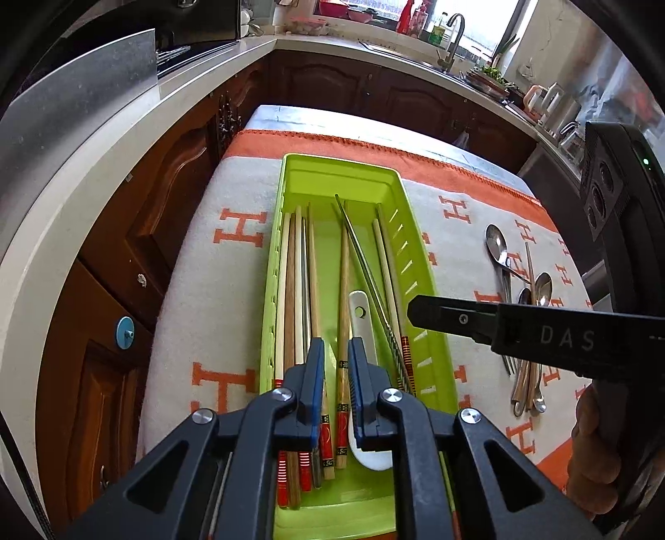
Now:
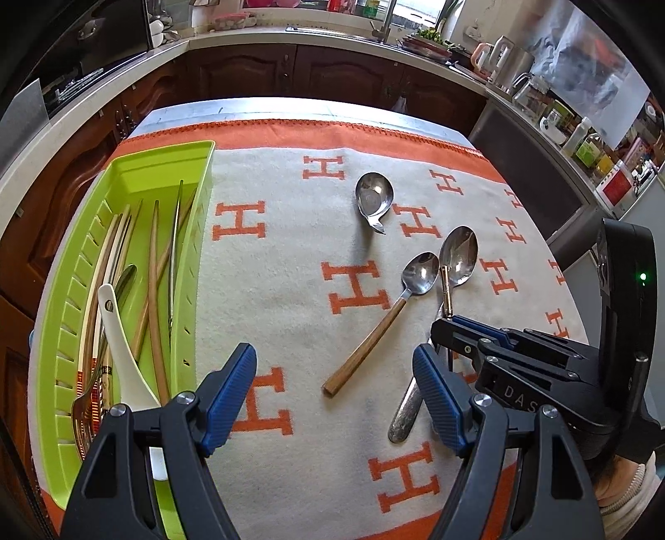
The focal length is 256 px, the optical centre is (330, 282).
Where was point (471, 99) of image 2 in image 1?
[524, 141]
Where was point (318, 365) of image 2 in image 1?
[482, 364]
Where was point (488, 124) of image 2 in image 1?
[535, 166]
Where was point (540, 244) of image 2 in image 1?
[581, 287]
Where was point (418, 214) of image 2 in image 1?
[515, 259]
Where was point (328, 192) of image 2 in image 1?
[464, 233]
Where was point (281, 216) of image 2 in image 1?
[441, 248]
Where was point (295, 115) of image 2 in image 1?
[412, 149]
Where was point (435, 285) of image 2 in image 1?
hidden
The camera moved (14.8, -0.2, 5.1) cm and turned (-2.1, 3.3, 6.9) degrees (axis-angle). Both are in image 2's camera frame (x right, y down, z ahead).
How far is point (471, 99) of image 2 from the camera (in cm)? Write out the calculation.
Match in image 1: (524, 141)
Lens distortion: too large to triangulate
Depth by eye ≈ 70.3 cm
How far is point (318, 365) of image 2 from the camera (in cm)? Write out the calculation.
Match in image 1: (482, 364)
Lens distortion: too large to triangulate
Depth by eye ≈ 16.2 cm
